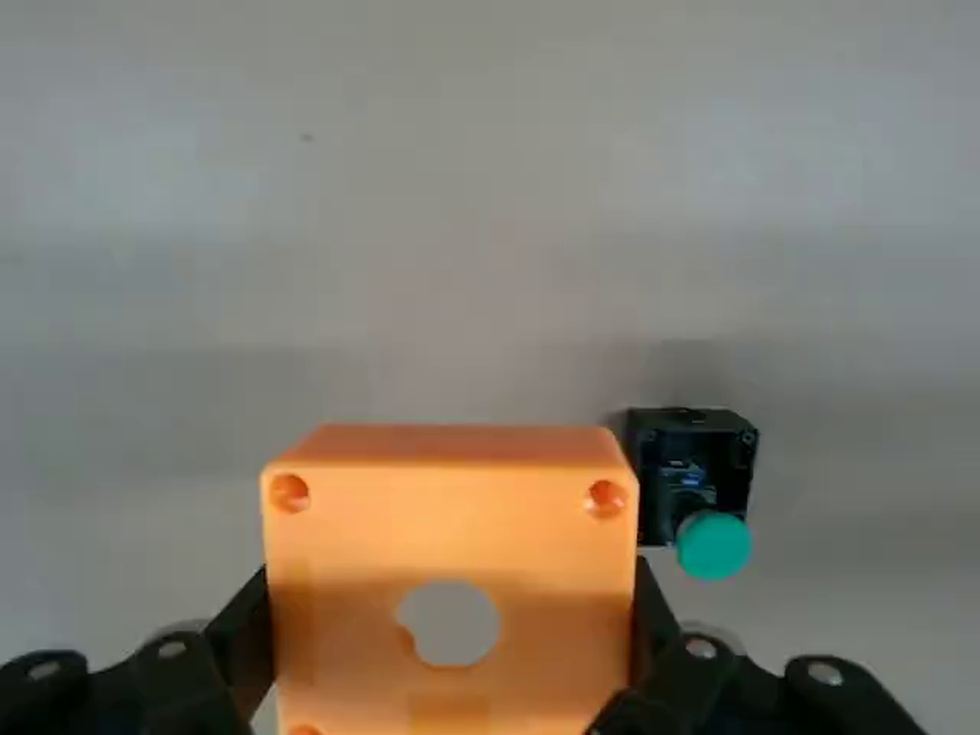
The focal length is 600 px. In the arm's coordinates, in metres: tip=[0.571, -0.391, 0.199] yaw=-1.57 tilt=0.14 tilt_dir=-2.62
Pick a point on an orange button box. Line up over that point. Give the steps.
Orange button box: pixel (450, 529)
Spot straight below the gripper: (461, 568)
Gap right in the picture: about -0.001 m
Gap up in the picture: about 0.028 m
Picture right, in the arm's axes = (cos(yaw), sin(yaw)) = (cos(-1.57), sin(-1.57)) = (0.001, -1.000)
Picture up, in the arm's axes = (-sin(yaw), cos(yaw)) = (1.000, 0.001)
Move = gap right * picture right + gap up * picture up = -0.001 * (0.001, -1.000) + 0.028 * (1.000, 0.001) = (0.028, 0.001) m
Target = tip + move = (0.571, -0.391) + (0.028, 0.001) = (0.599, -0.390) m
Distance to move = sqrt(0.028^2 + 0.001^2) = 0.028 m
Lined up to begin with (within 0.02 m)? 0.028 >= 0.02, so no
